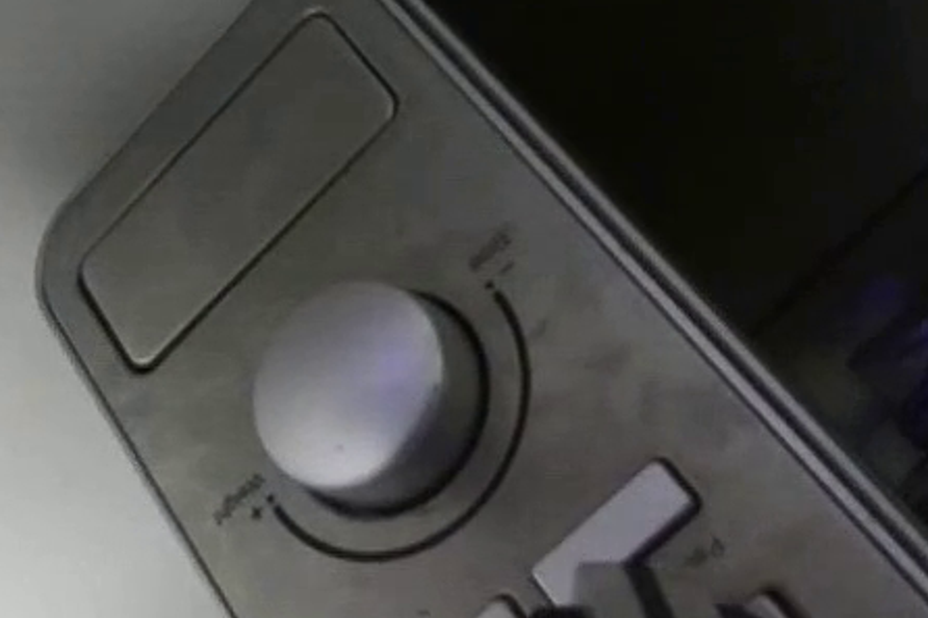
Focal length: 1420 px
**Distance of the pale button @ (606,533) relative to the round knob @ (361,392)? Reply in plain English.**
The vector from the round knob @ (361,392) to the pale button @ (606,533) has a length of 3.8 centimetres.

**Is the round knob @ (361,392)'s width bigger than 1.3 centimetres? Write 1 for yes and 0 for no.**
1

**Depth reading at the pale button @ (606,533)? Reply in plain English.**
From the viewpoint of this photo, the pale button @ (606,533) is 18.1 centimetres away.

